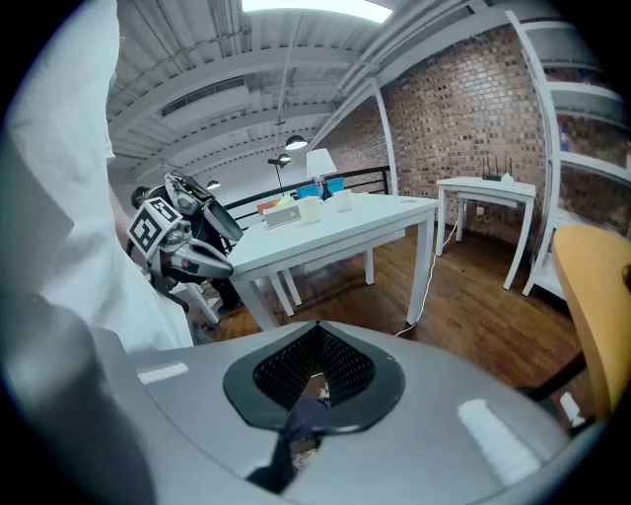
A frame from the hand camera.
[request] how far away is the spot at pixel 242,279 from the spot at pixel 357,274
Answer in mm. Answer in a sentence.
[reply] The vector from the spot at pixel 357,274 to the spot at pixel 242,279 has a length of 1278 mm.
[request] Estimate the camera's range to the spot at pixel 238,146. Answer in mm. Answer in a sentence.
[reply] The spot at pixel 238,146 has a depth from the camera of 4201 mm.
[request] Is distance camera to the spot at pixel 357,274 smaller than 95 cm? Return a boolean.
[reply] False
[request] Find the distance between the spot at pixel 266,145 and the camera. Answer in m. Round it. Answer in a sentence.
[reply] In camera coordinates, the spot at pixel 266,145 has a depth of 4.48 m.
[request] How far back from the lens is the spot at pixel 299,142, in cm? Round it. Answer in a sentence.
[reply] The depth of the spot at pixel 299,142 is 296 cm.
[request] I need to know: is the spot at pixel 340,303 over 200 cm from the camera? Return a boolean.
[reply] False
